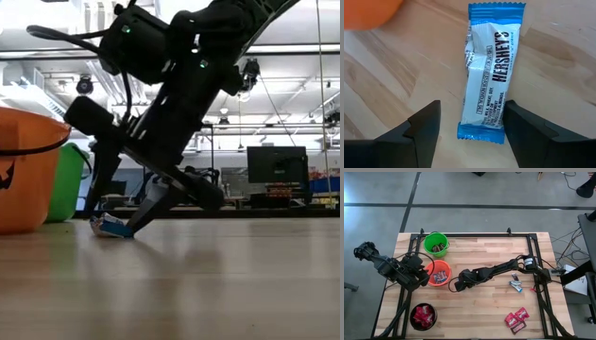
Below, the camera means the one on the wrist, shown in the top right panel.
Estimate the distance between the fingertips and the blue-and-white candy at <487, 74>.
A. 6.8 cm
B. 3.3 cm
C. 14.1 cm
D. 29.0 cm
B.
